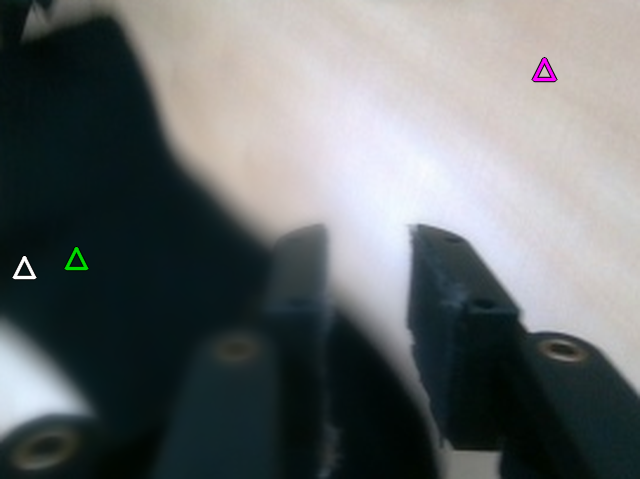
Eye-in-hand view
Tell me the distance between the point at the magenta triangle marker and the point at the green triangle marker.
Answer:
~199 mm
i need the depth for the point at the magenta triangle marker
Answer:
~217 mm
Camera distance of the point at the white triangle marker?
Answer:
~176 mm
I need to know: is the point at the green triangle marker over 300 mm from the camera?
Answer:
No
